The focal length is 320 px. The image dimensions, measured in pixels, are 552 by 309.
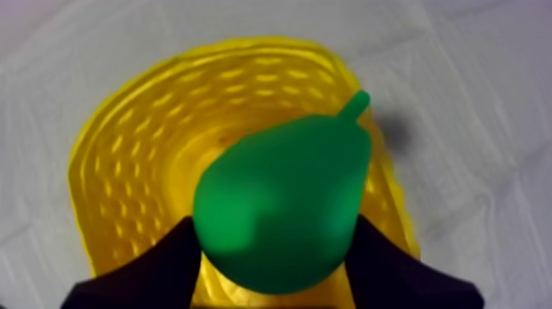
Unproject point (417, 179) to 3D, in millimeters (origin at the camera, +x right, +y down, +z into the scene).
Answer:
(115, 21, 262)

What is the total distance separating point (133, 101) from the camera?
17.4 cm

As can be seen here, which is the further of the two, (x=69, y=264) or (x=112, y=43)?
(x=112, y=43)

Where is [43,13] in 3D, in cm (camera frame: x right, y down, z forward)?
(-30.5, -18.0, 28.9)

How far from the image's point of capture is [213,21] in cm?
28.5

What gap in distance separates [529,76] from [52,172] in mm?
529

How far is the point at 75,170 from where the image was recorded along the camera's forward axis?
15.6cm

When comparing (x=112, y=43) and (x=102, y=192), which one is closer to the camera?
(x=102, y=192)

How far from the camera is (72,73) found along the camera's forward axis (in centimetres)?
27.6

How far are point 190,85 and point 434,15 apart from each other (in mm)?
262

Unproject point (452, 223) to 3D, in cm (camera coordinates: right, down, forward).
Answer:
(15.0, 6.1, 25.6)

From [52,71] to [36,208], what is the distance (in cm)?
15.0

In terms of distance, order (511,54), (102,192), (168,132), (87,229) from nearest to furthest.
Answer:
(87,229) < (102,192) < (168,132) < (511,54)

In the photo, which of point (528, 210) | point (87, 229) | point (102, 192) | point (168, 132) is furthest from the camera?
point (528, 210)

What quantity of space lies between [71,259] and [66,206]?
5.1 centimetres

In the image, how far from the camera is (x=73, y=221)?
0.821 ft

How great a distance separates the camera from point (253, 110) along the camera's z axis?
0.250 m

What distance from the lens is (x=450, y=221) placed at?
256mm

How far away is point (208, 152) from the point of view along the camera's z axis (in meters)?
0.255

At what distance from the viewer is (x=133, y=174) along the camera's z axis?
0.212 m

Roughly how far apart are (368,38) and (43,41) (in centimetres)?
37.0

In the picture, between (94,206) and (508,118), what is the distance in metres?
0.371
